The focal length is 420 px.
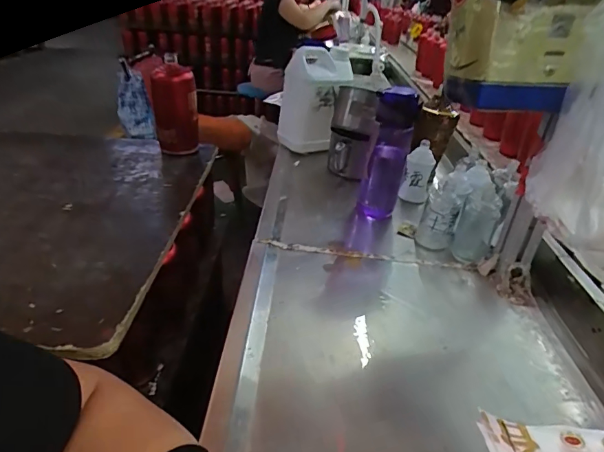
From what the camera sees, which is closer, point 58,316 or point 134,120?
point 58,316

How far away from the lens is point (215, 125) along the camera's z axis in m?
1.571

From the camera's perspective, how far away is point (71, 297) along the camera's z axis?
483mm

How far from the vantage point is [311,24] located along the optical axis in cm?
166.4

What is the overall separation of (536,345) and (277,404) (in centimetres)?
33.4

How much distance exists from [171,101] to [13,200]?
12.62 inches

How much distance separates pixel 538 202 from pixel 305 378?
0.333 metres

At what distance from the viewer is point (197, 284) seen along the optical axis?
2.570ft

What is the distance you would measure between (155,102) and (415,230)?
0.556 metres

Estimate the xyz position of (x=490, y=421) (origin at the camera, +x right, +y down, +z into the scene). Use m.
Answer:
(0.148, 0.154, 0.330)

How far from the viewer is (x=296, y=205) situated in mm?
756

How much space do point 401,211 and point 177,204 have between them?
1.355 ft

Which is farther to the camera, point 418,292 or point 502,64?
point 418,292

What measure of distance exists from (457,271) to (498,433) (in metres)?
0.353

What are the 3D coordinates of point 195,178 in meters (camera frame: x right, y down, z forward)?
(-0.191, -0.085, 0.748)

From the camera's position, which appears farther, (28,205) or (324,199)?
(324,199)

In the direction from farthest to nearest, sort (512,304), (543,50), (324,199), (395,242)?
(324,199) > (395,242) > (512,304) > (543,50)

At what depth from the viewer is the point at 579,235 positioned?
0.414 meters

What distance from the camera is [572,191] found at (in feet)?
1.435

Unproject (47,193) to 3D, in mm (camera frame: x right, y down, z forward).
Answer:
(-396, -51, 652)

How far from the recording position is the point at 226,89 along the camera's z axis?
2.291 m

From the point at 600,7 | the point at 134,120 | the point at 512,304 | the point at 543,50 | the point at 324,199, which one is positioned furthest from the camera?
the point at 134,120

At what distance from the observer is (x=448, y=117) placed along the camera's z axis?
0.849 metres
